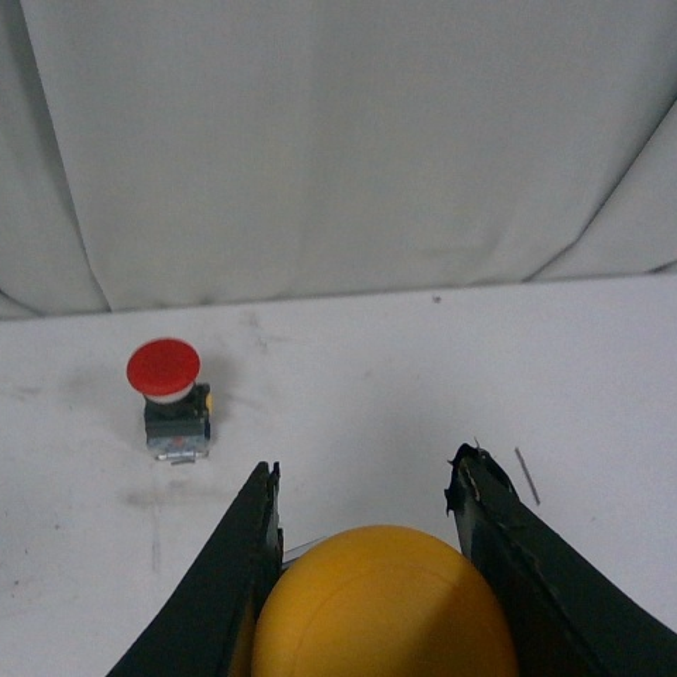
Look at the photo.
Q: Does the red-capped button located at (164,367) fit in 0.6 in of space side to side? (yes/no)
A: no
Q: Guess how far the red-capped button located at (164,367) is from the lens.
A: 29.7 cm
